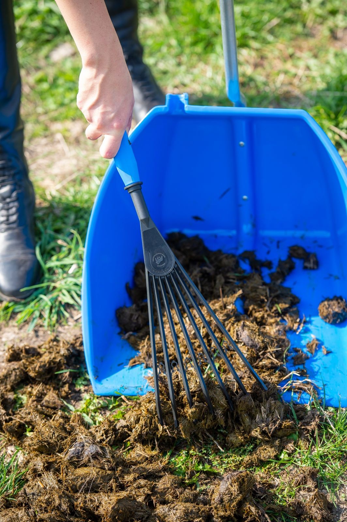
estimated 3D distance, the blue handle grip @ x=127, y=162 to the rake tine @ x=154, y=348 - 242 millimetres
point x=95, y=277 to point x=286, y=405 straight line - 314 millimetres
range to point x=286, y=405 - 905 millimetres
